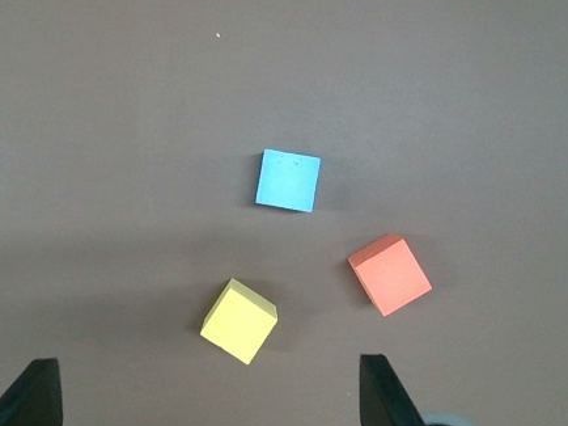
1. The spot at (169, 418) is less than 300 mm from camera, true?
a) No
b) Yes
a
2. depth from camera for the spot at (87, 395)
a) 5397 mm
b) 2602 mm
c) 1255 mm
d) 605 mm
d
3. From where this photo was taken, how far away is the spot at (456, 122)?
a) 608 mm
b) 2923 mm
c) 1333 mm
a
